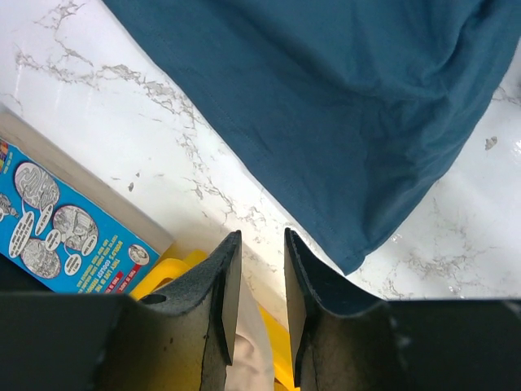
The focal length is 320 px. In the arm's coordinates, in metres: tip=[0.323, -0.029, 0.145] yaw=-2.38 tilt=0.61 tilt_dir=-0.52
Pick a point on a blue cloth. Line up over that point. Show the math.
Blue cloth: at (348, 102)
Spot straight below the gripper: (293, 174)
Offset right in the image: about 0.042 m
Offset up in the image: about 0.060 m
Image right, in the arm's axes = (cos(yaw), sin(yaw)) = (cos(-2.38), sin(-2.38)) = (-0.724, -0.690)
Image up, in the arm's axes = (-sin(yaw), cos(yaw)) = (0.690, -0.724)
Move = offset right * image right + offset up * image up = 0.042 * (-0.724, -0.690) + 0.060 * (0.690, -0.724) = (0.011, -0.072) m
New position = tip + move = (0.323, -0.029) + (0.011, -0.072) = (0.334, -0.101) m
Distance to move = sqrt(0.011^2 + (-0.072)^2) = 0.073 m
Lined up before moving (within 0.02 m)? 0.073 >= 0.02, so no
